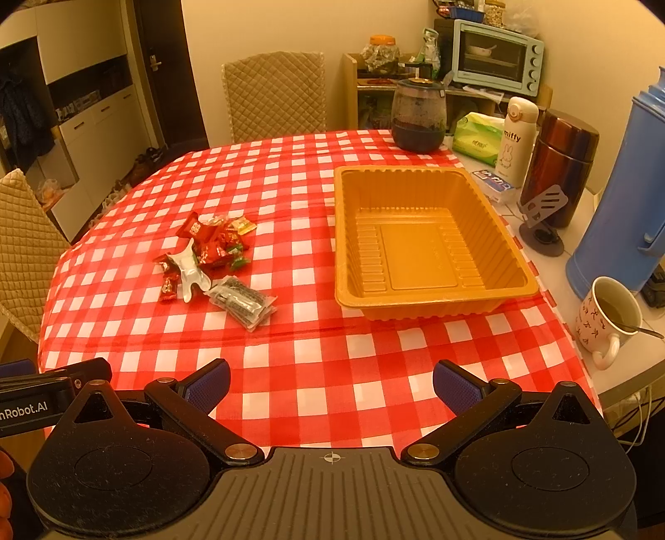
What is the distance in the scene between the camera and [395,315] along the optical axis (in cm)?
31.9

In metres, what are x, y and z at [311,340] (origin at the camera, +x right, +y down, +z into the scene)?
(-0.022, 0.057, 0.327)

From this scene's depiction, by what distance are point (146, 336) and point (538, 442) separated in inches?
15.67

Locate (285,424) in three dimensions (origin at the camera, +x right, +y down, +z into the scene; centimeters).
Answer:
(-4.2, 12.7, 26.6)

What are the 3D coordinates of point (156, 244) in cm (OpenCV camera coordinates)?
(-29.2, -7.1, 45.9)

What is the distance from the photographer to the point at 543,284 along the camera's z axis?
1.198ft

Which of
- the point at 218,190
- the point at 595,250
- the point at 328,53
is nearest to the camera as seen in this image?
the point at 595,250

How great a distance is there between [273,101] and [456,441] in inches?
53.88

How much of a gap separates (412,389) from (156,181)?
0.696 metres

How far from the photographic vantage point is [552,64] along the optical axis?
0.812 metres

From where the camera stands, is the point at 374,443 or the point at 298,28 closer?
the point at 374,443

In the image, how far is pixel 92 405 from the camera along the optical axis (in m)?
0.065

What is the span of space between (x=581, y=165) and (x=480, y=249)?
25.8 cm

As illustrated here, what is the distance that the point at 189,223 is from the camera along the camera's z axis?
0.442 meters

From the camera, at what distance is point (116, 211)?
56.2 centimetres

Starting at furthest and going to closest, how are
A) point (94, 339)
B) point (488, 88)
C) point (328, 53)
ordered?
point (328, 53) > point (488, 88) > point (94, 339)

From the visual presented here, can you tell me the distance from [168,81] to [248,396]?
337.5 centimetres

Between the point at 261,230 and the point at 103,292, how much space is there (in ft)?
0.912

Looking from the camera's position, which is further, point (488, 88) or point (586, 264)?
point (488, 88)

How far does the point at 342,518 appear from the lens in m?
0.040

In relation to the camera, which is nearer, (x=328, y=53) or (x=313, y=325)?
(x=313, y=325)

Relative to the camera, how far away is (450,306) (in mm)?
303

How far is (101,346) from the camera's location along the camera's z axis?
12.89 inches
